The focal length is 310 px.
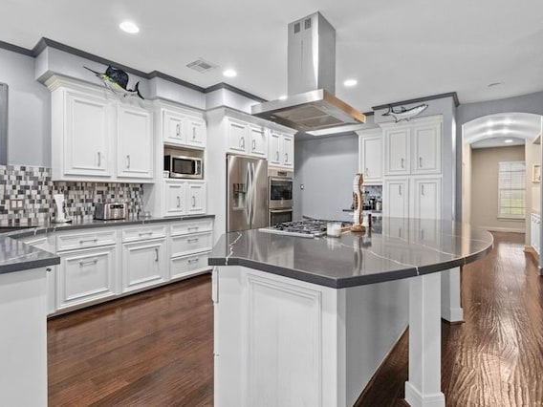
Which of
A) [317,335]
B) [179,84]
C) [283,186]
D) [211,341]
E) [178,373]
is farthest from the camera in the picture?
[283,186]

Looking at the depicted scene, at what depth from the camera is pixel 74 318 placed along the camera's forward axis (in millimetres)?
2833

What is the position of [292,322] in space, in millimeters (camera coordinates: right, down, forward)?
(84, 485, 1263)

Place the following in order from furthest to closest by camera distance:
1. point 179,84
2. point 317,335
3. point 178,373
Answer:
point 179,84 → point 178,373 → point 317,335

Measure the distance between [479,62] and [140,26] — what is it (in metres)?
3.53

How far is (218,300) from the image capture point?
1.45 m

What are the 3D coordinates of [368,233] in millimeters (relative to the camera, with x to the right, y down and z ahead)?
(695, 215, 2228)

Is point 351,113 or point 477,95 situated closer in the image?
point 351,113

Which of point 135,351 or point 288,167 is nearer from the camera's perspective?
point 135,351

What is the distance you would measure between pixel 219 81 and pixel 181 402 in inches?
141

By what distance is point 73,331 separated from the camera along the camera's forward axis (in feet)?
8.45

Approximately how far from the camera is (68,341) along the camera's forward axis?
7.85 ft

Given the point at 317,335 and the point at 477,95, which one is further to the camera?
the point at 477,95

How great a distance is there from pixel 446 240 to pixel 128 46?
329 centimetres

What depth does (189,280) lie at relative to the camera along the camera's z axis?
408cm

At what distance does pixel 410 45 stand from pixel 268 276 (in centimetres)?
290

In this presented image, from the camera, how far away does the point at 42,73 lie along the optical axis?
118 inches

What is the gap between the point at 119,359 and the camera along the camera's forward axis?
2126 mm

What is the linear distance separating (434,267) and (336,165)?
546cm

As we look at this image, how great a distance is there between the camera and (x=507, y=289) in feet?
12.6

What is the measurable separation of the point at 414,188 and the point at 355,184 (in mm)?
2877

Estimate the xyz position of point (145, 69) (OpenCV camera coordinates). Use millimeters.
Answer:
(-1490, -1592, 3651)

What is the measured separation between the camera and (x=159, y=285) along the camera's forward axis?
3.70 m
